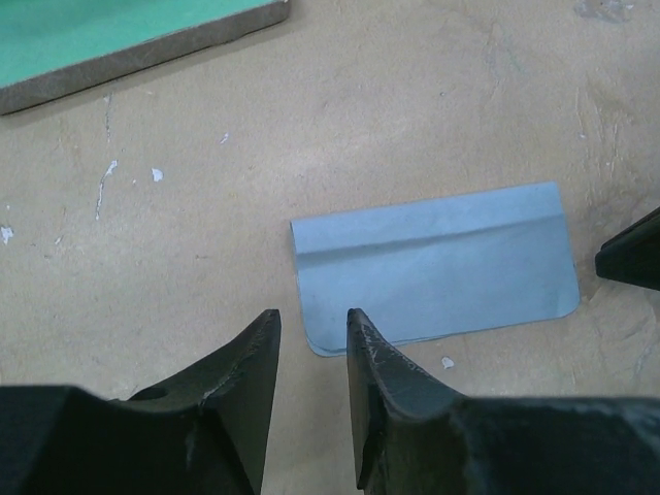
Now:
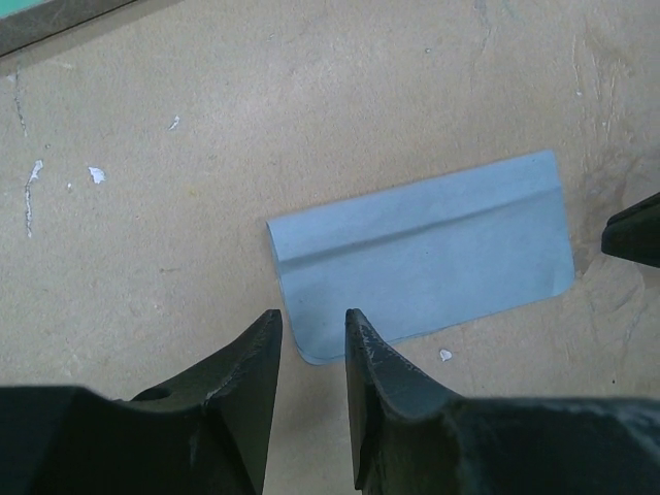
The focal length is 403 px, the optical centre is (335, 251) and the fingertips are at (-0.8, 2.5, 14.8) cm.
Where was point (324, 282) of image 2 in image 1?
[336, 280]
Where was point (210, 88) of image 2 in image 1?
[256, 113]
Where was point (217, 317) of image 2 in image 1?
[238, 301]
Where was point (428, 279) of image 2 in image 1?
[433, 288]
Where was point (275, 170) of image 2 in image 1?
[303, 182]
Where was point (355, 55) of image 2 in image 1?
[379, 94]
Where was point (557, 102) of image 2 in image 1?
[561, 142]
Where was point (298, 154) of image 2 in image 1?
[323, 170]
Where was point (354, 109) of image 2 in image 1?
[374, 137]
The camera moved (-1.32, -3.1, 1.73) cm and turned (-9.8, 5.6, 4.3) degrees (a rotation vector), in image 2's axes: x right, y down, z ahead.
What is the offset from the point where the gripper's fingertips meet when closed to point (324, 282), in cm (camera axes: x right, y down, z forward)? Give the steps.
Same point in image 1: (336, 280)
Lens distortion: small
Corrected for the turn = (336, 280) rotated by (9.8, -5.6, -4.3) degrees = (296, 212)
Shift in y = 212 - 282 = -70 px
Pixels from centre = 212 - 251 = -39 px
Depth = (focal length * move down - pixels from centre * move ahead) / shift = (403 * (-3.1) - (-39) * 1.73) / (-70) = (-1249.3 - (-67.47)) / (-70) = -1181.83 / (-70) = 16.9 cm
Right of the camera = (x - centre x) * depth / focal length = (324 - 335) * 16.9 / 403 = -0.5 cm
Down from the camera = (y - centre y) * depth / focal length = (282 - 251) * 16.9 / 403 = 1.3 cm
Offset = (right, down, depth) - fingertips = (-0.5, 1.3, 16.9) - (-0.8, 2.5, 14.8) = (0.3, -1.2, 2.1) cm
Would the fingertips close on that exact spot? no
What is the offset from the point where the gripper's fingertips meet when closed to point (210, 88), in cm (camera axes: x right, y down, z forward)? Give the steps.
Same point in image 1: (256, 113)
Lens distortion: small
Corrected for the turn = (256, 113) rotated by (9.8, -5.6, -4.3) degrees = (192, 34)
Shift in y = 34 - 88 = -54 px
Pixels from centre = 34 - 251 = -217 px
Depth = (focal length * move down - pixels from centre * move ahead) / shift = (403 * (-3.1) - (-217) * 1.73) / (-54) = (-1249.3 - (-375.41)) / (-54) = -873.89 / (-54) = 16.2 cm
Right of the camera = (x - centre x) * depth / focal length = (210 - 335) * 16.2 / 403 = -5.0 cm
Down from the camera = (y - centre y) * depth / focal length = (88 - 251) * 16.2 / 403 = -6.6 cm
Offset = (right, down, depth) - fingertips = (-5.0, -6.6, 16.2) - (-0.8, 2.5, 14.8) = (-4.2, -9.1, 1.4) cm
Would the fingertips close on that exact spot? no
